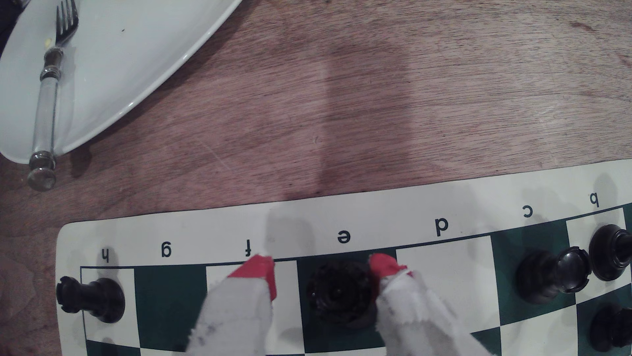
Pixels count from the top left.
At what distance from the camera does point (x=331, y=61) appear? Answer in cm.
Answer:
17.5 centimetres
At what distance from the camera does point (x=310, y=23) appear? Answer in cm.
Answer:
18.3 centimetres
At what distance from the camera does point (x=535, y=184) appear? Answer in cm.
Answer:
14.7 centimetres
At what distance from the camera does point (x=584, y=19) appear? Answer in cm.
Answer:
17.1 centimetres
At what distance from the camera does point (x=500, y=317) appear? Answer in cm.
Answer:
13.4 centimetres
At what distance from the camera does point (x=163, y=229) appear? Answer in cm.
Answer:
15.9 centimetres
What's the range from the camera to point (x=355, y=123)? Answer in cm.
Answer:
16.5 centimetres
How far is it from point (x=163, y=229) over to point (x=331, y=61)? Answer in cm.
Answer:
10.4 centimetres
